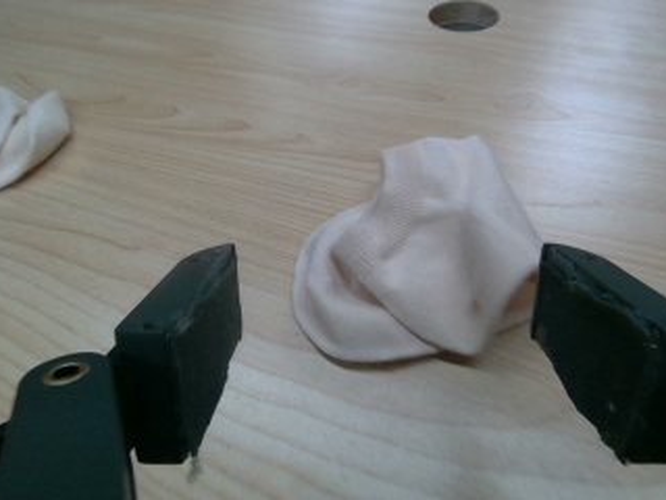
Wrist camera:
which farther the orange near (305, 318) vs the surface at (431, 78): orange not found
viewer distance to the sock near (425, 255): 16.4 cm
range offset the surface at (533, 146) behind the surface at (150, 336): 15.9 cm
